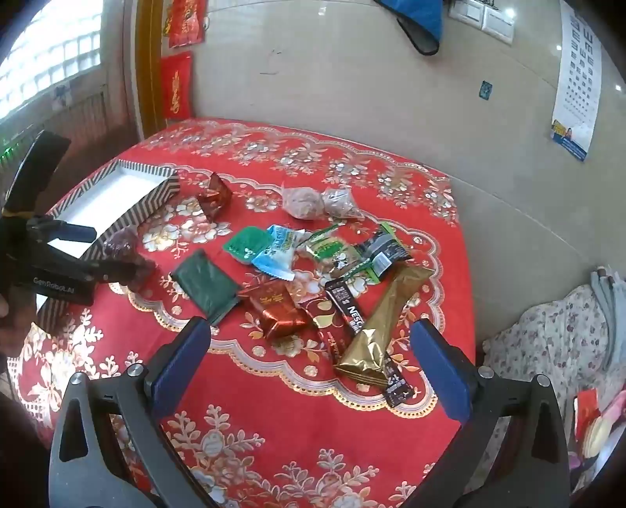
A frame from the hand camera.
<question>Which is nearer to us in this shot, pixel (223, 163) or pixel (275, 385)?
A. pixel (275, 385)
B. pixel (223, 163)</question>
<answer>A.</answer>
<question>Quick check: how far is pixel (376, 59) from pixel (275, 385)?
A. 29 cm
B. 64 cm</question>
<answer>B.</answer>
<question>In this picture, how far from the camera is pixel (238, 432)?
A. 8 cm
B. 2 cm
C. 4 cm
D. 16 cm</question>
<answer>D.</answer>
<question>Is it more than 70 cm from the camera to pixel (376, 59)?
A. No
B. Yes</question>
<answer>A.</answer>
